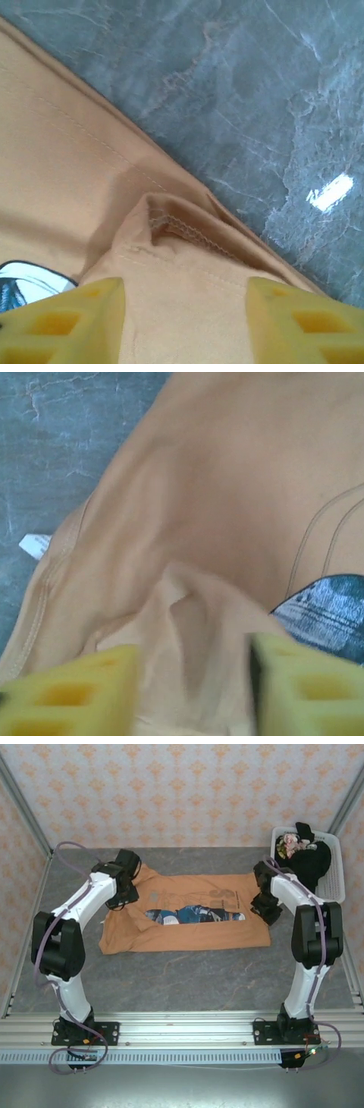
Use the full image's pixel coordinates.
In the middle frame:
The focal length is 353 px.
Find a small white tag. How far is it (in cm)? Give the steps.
Pixel: (34, 543)
Edges: (25, 535), (46, 549)
Size in the image = √((46 - 25)² + (549 - 535)²) = 25 px
True size ≈ 1.4 cm
Distance from the camera = focal length × true size / size in the image = 353 × 1.4 / 25 = 19.8 cm
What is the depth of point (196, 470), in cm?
19.5
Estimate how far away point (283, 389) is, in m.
0.192
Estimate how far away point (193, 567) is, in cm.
19.8
